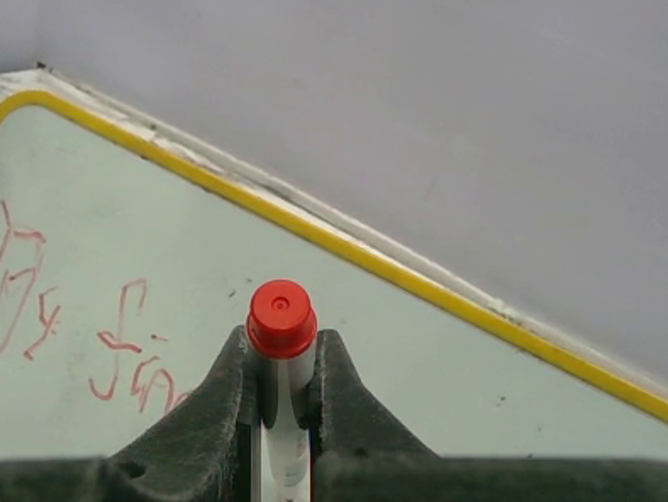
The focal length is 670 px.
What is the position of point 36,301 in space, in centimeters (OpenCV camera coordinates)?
(-10.6, 1.8, 23.4)

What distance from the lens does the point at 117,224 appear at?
0.764 feet

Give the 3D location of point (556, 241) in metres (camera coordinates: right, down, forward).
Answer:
(0.207, -0.009, 0.619)

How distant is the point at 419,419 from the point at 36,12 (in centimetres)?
77.6

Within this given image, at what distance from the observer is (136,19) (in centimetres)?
73.4

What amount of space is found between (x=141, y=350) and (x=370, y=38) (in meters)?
0.480

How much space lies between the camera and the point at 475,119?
614 mm

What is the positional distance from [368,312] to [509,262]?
1.512 feet

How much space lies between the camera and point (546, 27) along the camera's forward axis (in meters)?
0.565

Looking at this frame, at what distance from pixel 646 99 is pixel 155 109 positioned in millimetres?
512

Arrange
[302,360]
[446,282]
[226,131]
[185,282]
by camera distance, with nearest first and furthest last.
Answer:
[302,360]
[185,282]
[446,282]
[226,131]

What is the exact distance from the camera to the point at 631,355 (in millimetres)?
622

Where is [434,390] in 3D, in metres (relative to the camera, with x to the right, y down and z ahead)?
(0.031, 0.043, 0.204)

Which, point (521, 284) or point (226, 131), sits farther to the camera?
point (226, 131)

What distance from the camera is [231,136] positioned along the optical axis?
2.398ft

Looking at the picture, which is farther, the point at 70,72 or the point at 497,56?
the point at 70,72

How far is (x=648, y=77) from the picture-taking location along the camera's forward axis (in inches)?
21.45

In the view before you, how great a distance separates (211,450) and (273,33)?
64.1 centimetres

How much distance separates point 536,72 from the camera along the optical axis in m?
0.580

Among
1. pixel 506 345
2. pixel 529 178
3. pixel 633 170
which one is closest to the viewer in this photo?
pixel 506 345

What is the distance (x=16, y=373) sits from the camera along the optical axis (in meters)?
0.231

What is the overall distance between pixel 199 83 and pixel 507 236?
367 millimetres

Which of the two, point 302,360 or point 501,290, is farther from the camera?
point 501,290
